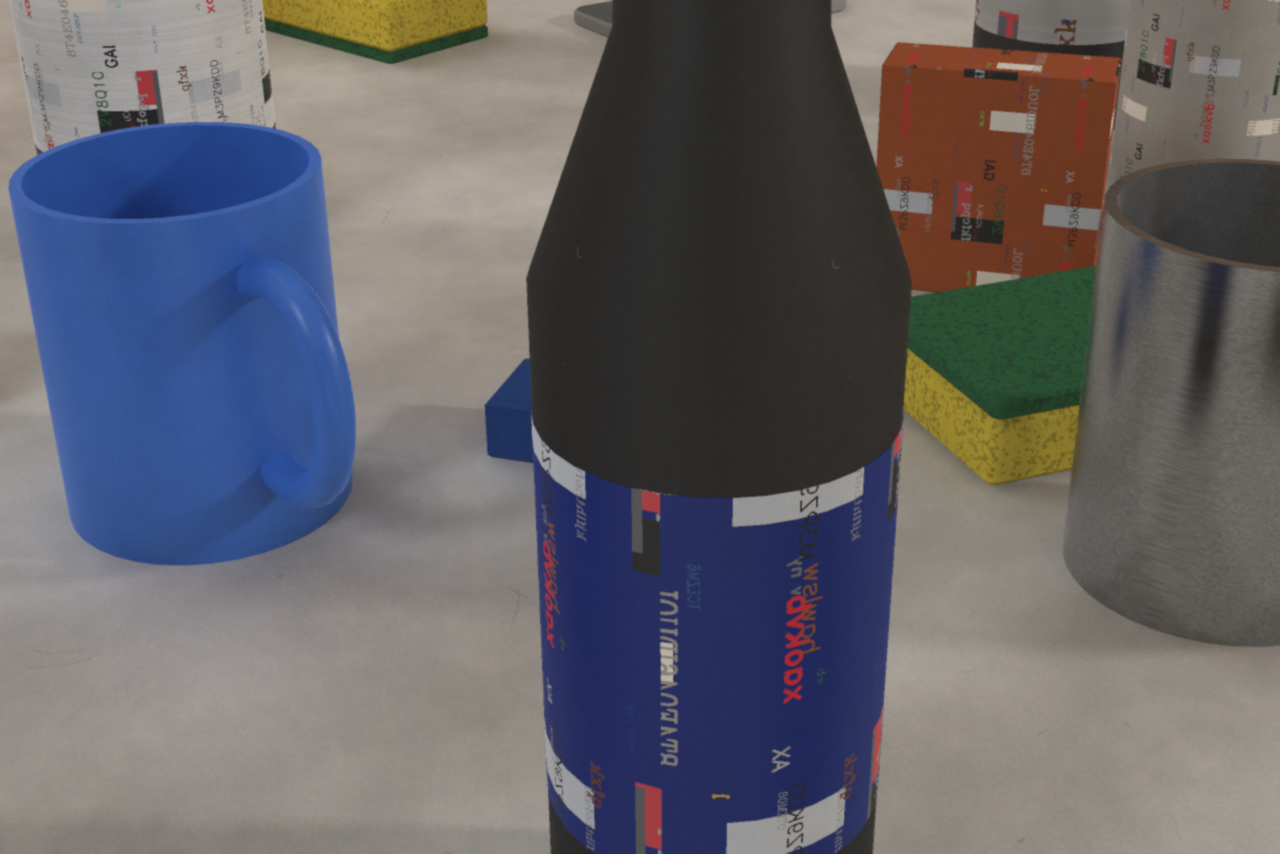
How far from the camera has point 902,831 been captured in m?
0.363

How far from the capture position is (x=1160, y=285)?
0.393 metres

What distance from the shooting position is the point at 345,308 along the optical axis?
60.4cm

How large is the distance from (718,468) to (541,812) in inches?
5.56

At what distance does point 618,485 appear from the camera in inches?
10.25

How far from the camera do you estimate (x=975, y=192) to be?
23.26 inches

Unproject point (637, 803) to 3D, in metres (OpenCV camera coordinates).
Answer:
(0.000, 0.062, 0.287)

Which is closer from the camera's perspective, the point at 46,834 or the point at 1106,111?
the point at 46,834

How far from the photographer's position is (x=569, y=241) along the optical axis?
256mm

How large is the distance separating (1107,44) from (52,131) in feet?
1.423

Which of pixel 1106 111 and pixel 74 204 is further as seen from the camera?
pixel 1106 111

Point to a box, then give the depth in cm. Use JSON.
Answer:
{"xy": [994, 160], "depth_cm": 58.4}

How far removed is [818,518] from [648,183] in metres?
0.057

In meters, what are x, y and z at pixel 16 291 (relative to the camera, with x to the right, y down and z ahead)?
(-0.222, -0.048, 0.620)

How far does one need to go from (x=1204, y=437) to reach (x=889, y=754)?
0.103 meters

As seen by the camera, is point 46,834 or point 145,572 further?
point 145,572

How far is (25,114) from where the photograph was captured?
80.5 centimetres

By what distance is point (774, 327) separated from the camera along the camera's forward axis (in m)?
0.246
